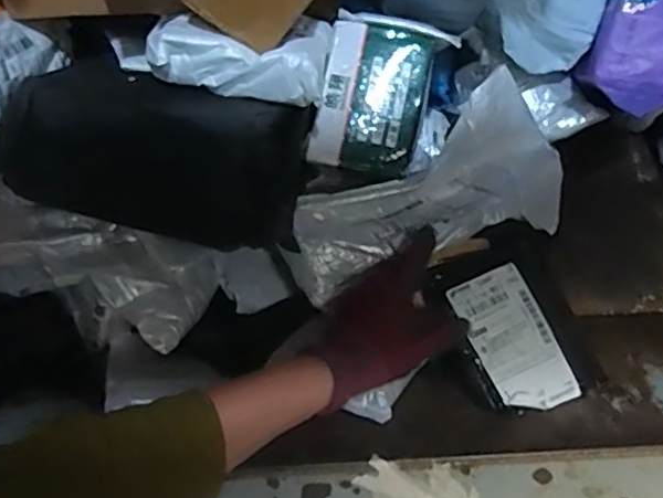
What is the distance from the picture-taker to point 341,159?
24.82 inches

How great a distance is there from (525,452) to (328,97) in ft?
1.178

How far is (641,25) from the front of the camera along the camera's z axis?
63.3 cm

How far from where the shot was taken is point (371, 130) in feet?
2.087

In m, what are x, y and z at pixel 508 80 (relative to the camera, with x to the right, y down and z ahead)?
(0.180, -0.172, 0.660)

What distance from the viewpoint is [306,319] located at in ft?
2.118

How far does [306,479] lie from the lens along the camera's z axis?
20.74 inches

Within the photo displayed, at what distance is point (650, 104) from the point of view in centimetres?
64.7

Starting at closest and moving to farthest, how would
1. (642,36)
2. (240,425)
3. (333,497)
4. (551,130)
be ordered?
1. (240,425)
2. (333,497)
3. (642,36)
4. (551,130)

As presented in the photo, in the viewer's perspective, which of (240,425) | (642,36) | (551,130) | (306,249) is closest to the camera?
(240,425)

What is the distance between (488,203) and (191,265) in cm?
27.6

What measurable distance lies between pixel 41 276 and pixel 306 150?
268mm

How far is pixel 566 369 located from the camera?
1.908 ft

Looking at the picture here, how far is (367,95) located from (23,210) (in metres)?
0.340

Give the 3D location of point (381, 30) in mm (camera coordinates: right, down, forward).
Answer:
(49, -215, 637)

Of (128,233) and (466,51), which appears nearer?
(128,233)

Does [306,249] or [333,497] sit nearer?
[333,497]

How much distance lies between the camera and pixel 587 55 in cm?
69.1

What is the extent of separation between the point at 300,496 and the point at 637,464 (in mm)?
264

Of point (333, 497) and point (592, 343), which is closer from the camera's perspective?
point (333, 497)

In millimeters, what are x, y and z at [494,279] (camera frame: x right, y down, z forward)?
(147, 27, 599)

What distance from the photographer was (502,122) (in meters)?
0.660

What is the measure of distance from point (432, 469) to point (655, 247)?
0.400 meters
